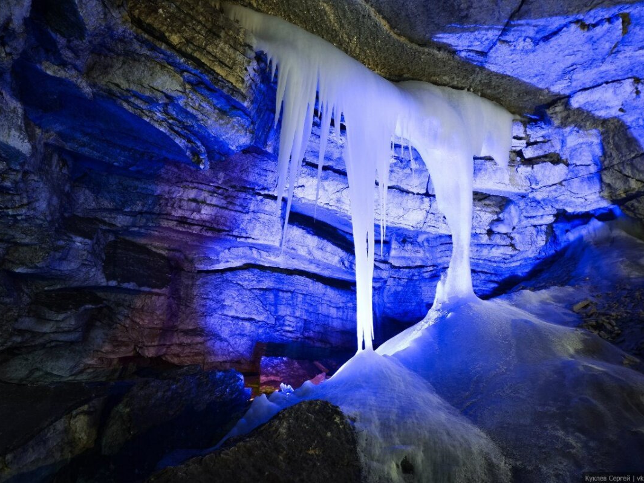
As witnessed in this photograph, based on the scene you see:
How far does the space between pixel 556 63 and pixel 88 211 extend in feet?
34.2

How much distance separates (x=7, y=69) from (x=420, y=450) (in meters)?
7.09

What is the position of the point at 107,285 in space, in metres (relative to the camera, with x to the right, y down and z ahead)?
(-5.13, 1.06, 9.14)

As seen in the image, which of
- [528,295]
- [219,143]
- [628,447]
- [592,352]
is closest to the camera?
[628,447]

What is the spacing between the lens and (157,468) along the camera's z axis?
4.98 metres

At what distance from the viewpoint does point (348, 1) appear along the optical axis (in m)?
6.51

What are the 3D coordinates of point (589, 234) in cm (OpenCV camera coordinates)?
(717, -20, 1024)

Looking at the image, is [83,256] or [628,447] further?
[83,256]

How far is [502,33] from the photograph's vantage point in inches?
277

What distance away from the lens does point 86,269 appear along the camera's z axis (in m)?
8.47

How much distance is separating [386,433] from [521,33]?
7.17 metres

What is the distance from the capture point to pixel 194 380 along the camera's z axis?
6702 millimetres

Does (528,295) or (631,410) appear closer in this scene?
(631,410)

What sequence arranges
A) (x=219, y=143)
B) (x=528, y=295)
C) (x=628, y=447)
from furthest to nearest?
(x=528, y=295)
(x=219, y=143)
(x=628, y=447)

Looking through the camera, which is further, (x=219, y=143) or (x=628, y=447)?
(x=219, y=143)

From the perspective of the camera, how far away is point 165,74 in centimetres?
595

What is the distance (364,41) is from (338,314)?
7.75m

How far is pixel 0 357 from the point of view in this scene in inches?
320

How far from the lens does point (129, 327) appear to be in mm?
9769

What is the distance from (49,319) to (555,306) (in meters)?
11.0

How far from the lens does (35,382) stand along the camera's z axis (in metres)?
8.35

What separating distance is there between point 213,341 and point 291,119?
6954 mm

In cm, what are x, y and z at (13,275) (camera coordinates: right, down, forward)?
(-633, 69, 782)
